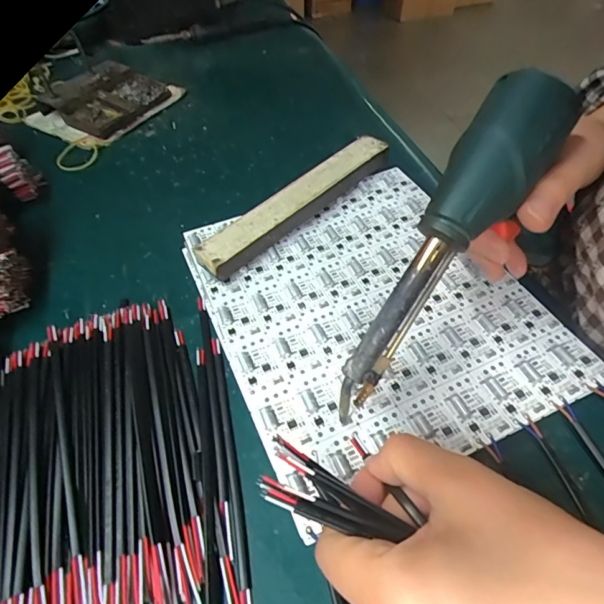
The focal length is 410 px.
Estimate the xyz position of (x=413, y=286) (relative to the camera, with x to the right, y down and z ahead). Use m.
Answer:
(0.056, -0.008, 0.204)

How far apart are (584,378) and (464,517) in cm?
14.9

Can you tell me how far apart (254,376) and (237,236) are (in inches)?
4.13

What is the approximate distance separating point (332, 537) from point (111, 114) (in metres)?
0.495

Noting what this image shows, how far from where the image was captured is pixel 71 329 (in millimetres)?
282

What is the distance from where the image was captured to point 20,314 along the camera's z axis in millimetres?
302

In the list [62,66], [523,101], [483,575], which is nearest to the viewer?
[483,575]

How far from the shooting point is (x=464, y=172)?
19.9 centimetres

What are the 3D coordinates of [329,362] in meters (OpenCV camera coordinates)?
(0.018, 0.038, 0.258)

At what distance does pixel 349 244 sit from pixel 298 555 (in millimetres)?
211

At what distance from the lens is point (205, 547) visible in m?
0.206

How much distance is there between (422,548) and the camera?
14.6 cm

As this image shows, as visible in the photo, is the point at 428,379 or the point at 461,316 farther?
the point at 461,316

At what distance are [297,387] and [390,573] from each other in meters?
0.120

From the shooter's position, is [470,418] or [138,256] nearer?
[470,418]

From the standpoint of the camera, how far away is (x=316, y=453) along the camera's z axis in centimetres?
22.4

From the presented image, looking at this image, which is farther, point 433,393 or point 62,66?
point 62,66

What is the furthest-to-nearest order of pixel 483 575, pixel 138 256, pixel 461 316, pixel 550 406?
1. pixel 138 256
2. pixel 461 316
3. pixel 550 406
4. pixel 483 575

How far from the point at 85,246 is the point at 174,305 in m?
0.113

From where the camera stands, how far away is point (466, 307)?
0.918 ft

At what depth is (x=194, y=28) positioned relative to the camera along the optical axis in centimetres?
56.1

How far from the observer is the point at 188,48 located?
0.594 metres

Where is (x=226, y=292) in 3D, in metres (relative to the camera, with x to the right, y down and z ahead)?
(-0.054, -0.007, 0.296)
